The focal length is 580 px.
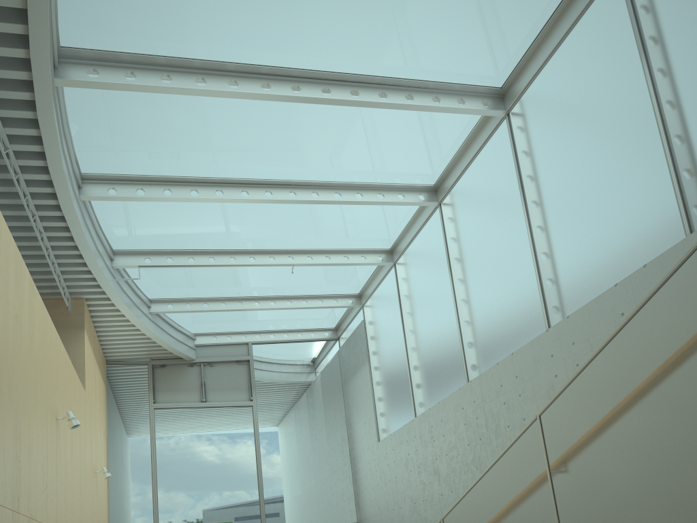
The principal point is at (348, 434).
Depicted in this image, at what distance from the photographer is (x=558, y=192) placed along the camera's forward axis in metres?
5.55

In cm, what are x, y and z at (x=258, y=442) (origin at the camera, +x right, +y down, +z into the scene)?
(-181, 17, 1159)

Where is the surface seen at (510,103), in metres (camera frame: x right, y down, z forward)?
(1.74, -3.55, 6.19)

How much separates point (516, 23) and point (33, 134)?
4525 mm

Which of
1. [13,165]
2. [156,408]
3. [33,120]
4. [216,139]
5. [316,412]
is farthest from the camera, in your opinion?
[316,412]

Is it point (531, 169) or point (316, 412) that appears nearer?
point (531, 169)

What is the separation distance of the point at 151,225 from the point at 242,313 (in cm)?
349

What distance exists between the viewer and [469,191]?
7.13m

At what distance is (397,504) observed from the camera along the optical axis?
31.8 feet

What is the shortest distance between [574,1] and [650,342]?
4389 millimetres

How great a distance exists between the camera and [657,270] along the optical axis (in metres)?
4.44

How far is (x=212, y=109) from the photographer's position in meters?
5.83

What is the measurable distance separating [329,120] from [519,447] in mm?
4548

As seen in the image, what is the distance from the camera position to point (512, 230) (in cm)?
630

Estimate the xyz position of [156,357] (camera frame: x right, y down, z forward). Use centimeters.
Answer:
(-380, -152, 1142)

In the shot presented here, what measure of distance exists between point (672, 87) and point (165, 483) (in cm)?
954

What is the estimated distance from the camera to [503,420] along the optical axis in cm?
656

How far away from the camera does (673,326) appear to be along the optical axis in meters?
2.49

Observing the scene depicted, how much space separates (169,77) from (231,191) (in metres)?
1.83

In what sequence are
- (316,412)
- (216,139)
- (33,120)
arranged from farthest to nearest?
(316,412) → (216,139) → (33,120)

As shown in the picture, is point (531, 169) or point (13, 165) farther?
point (531, 169)

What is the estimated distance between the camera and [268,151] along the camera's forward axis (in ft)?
21.6

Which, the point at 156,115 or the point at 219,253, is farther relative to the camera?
the point at 219,253
